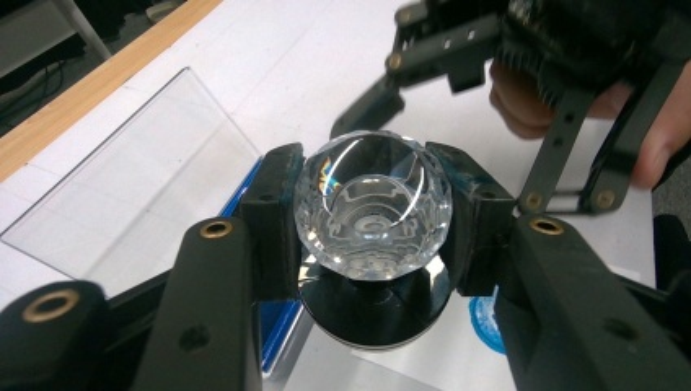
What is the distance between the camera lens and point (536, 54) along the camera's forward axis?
0.468 ft

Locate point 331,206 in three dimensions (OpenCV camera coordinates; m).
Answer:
(-0.003, 0.002, 0.080)

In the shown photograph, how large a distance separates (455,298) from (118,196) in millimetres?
232

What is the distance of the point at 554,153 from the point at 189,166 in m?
0.271

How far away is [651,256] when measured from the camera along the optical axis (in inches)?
8.63

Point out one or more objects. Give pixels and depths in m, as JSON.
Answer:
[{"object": "faceted crystal knob", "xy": [372, 202], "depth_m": 0.080}]

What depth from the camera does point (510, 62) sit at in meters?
0.152

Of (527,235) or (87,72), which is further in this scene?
(87,72)

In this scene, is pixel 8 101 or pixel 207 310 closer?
pixel 207 310

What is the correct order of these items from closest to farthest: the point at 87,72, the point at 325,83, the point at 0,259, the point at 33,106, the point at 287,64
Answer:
the point at 0,259 → the point at 325,83 → the point at 287,64 → the point at 33,106 → the point at 87,72

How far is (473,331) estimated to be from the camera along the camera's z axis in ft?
0.667

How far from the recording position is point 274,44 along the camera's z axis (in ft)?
1.327

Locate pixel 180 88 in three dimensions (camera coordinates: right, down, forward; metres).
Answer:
(-0.106, -0.069, 0.226)

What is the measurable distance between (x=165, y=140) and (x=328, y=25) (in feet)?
0.871

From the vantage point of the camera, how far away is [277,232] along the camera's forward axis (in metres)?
0.077

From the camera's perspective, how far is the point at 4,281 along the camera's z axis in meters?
0.252

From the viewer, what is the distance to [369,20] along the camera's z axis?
418mm

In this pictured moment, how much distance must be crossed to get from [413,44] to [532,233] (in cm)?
11.4
